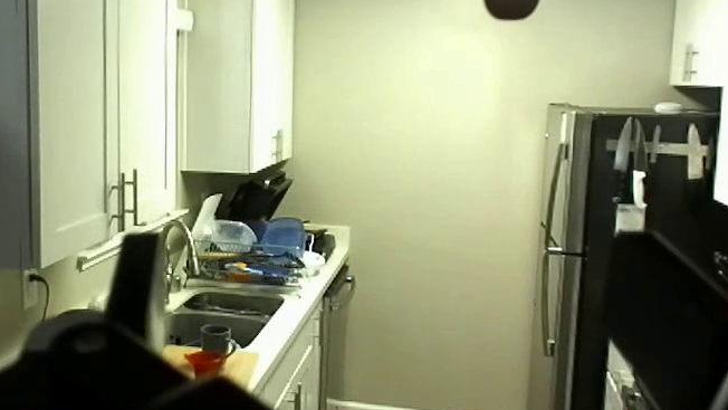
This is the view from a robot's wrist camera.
Estimate, in the real 3D scene, the distance from point (681, 355) to point (576, 179). (in metres) Answer in JSON.
=> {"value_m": 3.43}
Camera-to-point (681, 355) range, in metres? Answer in JSON.
=> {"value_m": 0.14}
How much extra depth does point (576, 179) have over point (66, 3), in metres? Answer in JSON.
=> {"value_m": 1.75}
Farther one, point (518, 377) or point (34, 120)? Answer in JSON.
=> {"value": "point (518, 377)"}
